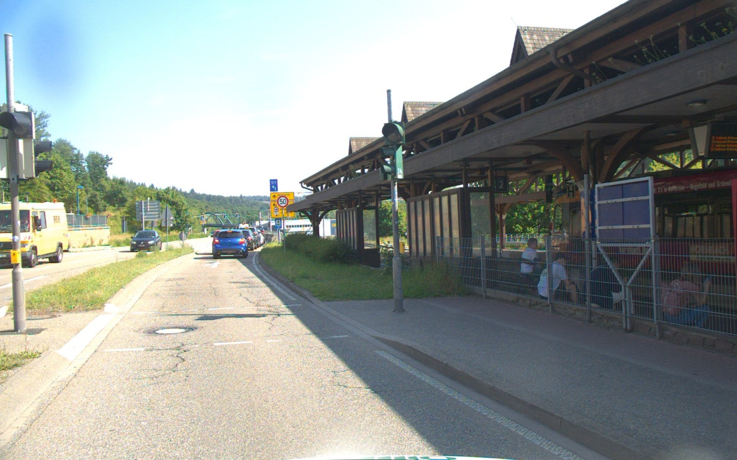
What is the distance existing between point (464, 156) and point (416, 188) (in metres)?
8.50

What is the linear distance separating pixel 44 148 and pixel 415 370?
6.57 metres

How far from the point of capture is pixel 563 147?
11.8 m

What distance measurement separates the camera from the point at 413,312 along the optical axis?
35.9ft

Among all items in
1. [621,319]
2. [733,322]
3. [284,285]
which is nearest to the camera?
[733,322]

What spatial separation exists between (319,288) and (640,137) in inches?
286

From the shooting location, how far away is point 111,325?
10.3 metres

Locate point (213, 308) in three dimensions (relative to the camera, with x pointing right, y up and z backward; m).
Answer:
(-3.16, -1.54, -12.15)

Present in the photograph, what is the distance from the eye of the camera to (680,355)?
22.8 ft

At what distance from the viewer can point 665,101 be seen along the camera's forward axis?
819cm

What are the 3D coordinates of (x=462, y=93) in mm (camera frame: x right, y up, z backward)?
(2266, 3268, -15992)

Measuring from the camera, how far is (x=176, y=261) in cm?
2922

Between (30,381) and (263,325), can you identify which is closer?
(30,381)

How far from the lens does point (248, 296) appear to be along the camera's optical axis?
14.2m

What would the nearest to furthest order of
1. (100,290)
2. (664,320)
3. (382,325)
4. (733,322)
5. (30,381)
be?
(30,381)
(733,322)
(664,320)
(382,325)
(100,290)

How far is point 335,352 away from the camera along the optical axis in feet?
25.5

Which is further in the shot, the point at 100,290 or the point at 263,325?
the point at 100,290

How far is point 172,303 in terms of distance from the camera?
1332 cm

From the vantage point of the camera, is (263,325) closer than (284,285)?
Yes

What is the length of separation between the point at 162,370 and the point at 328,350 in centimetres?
201

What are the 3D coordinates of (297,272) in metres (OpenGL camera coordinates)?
(-2.28, -1.30, -18.31)

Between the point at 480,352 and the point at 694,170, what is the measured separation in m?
17.4

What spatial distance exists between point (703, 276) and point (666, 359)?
1.67m
